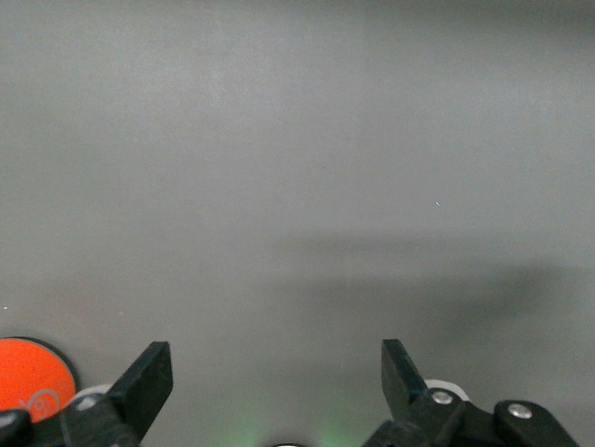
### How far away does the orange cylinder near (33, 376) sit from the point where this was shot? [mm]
576 millimetres

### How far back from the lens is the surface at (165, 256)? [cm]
57.7 centimetres

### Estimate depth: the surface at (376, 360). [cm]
63.6 centimetres

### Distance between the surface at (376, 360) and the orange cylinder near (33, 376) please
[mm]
568 millimetres

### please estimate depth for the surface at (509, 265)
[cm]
60.6 centimetres

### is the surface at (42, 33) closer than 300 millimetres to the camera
nope

